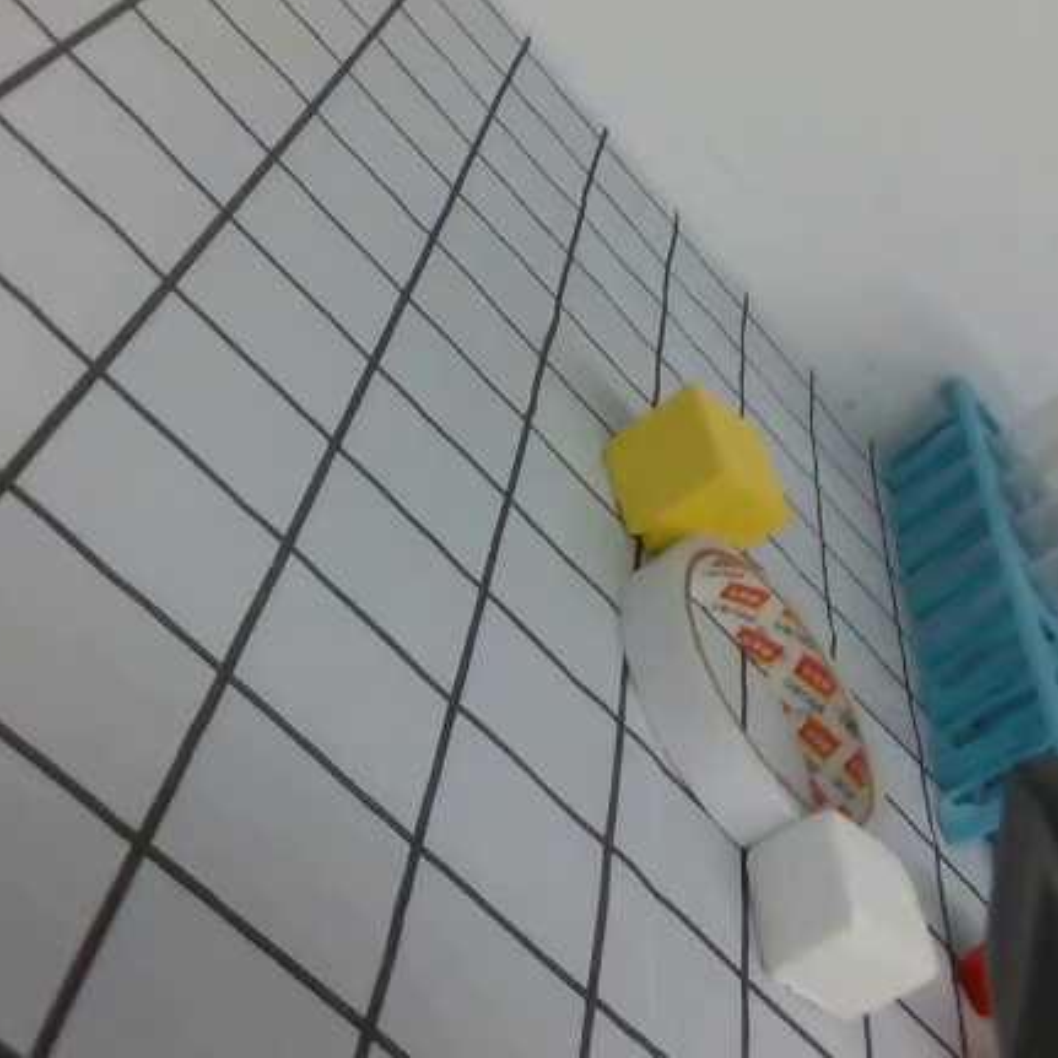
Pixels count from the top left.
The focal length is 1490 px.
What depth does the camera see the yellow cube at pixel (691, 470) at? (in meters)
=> 0.414
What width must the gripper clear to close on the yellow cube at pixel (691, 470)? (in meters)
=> 0.047
